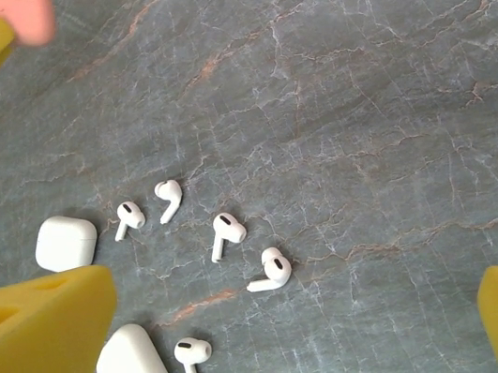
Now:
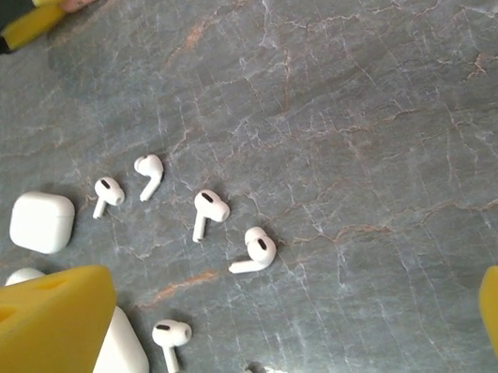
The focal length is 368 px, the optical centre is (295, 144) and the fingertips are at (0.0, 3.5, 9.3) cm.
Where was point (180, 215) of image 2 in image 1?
[199, 236]
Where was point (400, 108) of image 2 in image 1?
[405, 134]
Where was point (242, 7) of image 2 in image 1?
[254, 40]
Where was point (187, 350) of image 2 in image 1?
[207, 368]
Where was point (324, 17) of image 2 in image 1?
[331, 49]
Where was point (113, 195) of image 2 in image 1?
[135, 218]
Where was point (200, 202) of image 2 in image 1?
[218, 225]
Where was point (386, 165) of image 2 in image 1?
[393, 187]
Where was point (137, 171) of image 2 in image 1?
[157, 195]
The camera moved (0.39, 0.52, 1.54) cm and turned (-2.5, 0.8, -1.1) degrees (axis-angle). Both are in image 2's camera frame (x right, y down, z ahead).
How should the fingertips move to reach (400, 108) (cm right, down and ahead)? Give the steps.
In image 1: (405, 134)
Lens distortion: small
Without the rotation = (405, 134) rotated by (2.5, -0.8, 1.1) degrees = (400, 120)
Shift in y = 120 - 108 = 12 px
Pixels from centre = 120 - 144 = -24 px
Depth = (focal length × move down - pixels from centre × move ahead) / shift = (368 × 0.52 - (-24) × 1.54) / 12 = (191.36 - (-36.96)) / 12 = 228.32 / 12 = 19.0 cm
Right of the camera = (x - centre x) × depth / focal length = (400 - 295) × 19.0 / 368 = 5.4 cm
Down from the camera = (y - centre y) × depth / focal length = (108 - 144) × 19.0 / 368 = -1.9 cm
From the fingertips = (right, down, depth) - fingertips = (5.4, -1.9, 19.0) - (0.0, 3.5, 9.3) = (5.4, -5.4, 9.7) cm
Between the fingers? no
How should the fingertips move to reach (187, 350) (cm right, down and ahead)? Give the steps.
In image 1: (207, 368)
Lens distortion: small
Without the rotation = (207, 368) rotated by (2.5, -0.8, 1.1) degrees = (200, 346)
Shift in x = 200 - 187 = 13 px
Pixels from centre = 200 - 295 = -95 px
Depth = (focal length × move right - pixels from centre × move ahead) / shift = (368 × 0.39 - (-95) × 1.54) / 13 = (143.52 - (-146.3)) / 13 = 289.82 / 13 = 22.3 cm
Right of the camera = (x - centre x) × depth / focal length = (187 - 295) × 22.3 / 368 = -6.5 cm
Down from the camera = (y - centre y) × depth / focal length = (350 - 144) × 22.3 / 368 = 12.5 cm
From the fingertips = (right, down, depth) - fingertips = (-6.5, 12.5, 22.3) - (0.0, 3.5, 9.3) = (-6.5, 9.0, 13.0) cm
Between the fingers? no
